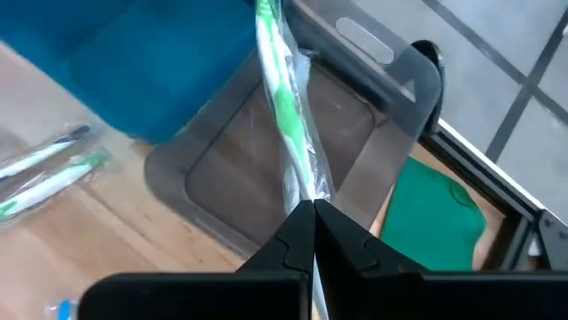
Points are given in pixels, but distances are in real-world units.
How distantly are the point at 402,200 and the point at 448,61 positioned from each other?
4.601 feet

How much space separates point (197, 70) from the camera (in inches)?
10.29

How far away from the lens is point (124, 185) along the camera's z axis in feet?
0.75

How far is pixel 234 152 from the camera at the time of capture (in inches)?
9.97

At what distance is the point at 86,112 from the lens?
23.3 cm

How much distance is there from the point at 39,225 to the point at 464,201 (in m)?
0.37

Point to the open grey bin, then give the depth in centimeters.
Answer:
[257, 169], 25.4 centimeters

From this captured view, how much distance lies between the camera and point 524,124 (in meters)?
1.41

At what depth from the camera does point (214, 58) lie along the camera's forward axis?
0.877 ft

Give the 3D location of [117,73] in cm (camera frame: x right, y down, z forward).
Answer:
(-14.9, -7.4, 24.5)

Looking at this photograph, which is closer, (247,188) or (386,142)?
(247,188)

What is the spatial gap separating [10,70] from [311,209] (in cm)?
28.1

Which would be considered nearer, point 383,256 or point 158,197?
point 383,256

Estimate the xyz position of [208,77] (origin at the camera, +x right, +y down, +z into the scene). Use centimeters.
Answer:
(-7.5, -7.5, 26.2)

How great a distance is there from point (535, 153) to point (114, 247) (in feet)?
5.85

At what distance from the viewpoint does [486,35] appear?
4.909 feet

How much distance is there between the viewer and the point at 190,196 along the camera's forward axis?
0.24 metres

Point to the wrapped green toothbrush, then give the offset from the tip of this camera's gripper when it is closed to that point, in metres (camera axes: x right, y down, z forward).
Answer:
(309,192), offset (-0.002, -0.005, 0.011)

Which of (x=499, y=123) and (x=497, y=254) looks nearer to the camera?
(x=497, y=254)
